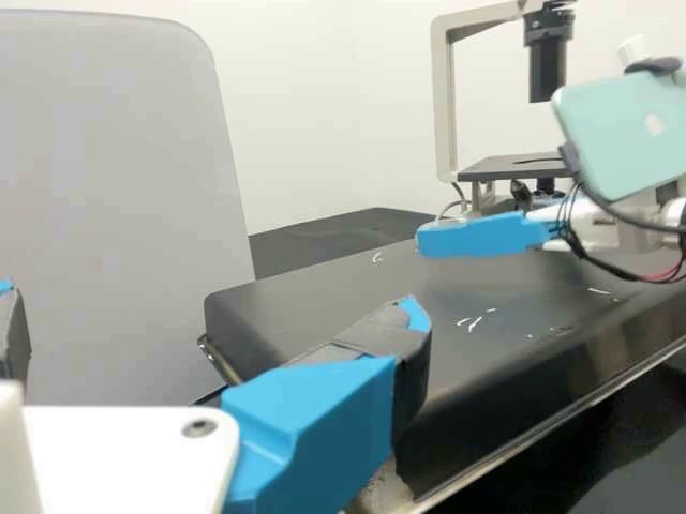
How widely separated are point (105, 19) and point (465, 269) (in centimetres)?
36.9

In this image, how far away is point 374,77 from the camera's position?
1.370 m

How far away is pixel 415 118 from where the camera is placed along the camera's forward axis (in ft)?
4.285

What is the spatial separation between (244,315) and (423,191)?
103.6cm

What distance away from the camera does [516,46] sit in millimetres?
1030

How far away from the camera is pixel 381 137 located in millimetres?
1410

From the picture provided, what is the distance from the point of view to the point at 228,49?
1.184 meters

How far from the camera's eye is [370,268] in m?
0.477

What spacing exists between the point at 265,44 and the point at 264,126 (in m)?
0.202

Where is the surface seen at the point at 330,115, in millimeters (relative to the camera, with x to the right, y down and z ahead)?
(-29, -416, 1387)

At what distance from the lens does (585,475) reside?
1.162ft

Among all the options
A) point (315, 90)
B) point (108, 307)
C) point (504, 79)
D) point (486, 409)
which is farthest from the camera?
point (315, 90)

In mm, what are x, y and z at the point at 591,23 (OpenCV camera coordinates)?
(472, -445, 917)

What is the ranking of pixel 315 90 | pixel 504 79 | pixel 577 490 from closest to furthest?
pixel 577 490 → pixel 504 79 → pixel 315 90

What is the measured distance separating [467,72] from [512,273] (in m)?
0.853

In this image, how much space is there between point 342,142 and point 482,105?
44.9 cm

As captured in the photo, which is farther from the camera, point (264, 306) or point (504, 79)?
point (504, 79)

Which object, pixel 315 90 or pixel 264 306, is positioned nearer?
pixel 264 306

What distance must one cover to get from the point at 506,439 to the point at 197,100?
0.382 meters

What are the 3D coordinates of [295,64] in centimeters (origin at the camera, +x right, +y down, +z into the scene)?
(-12.2, -52.1, 129.5)

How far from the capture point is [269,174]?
4.292ft

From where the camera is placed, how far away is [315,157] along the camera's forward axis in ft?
4.546

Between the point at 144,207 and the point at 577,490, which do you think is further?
the point at 144,207
